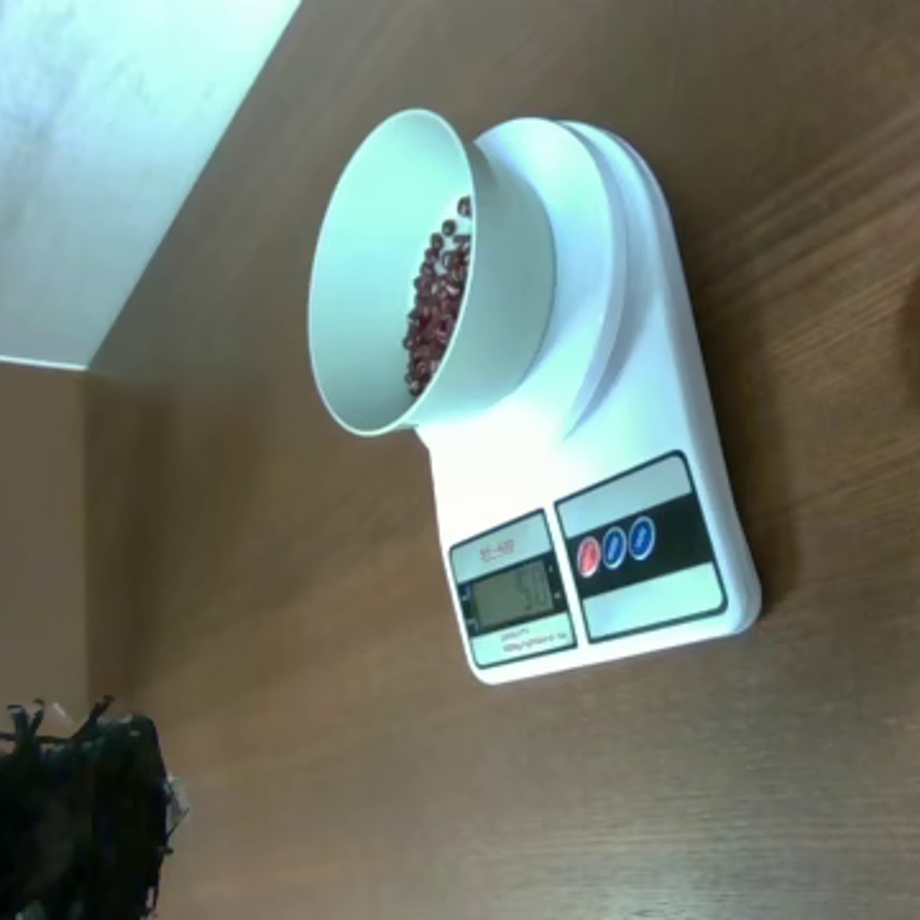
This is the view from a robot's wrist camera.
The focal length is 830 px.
Tell me whether the jaws would still fall short of the white bowl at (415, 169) once pushed 0.4 meters along their axis.
A: No B: Yes

A

how far should the hand go to the side and up or down to be in front of the white bowl
A: 0.067 meters to the right, then 0.039 meters down B: 0.067 meters to the left, then 0.039 meters up C: 0.067 meters to the right, then 0.039 meters up D: 0.067 meters to the left, then 0.039 meters down

B

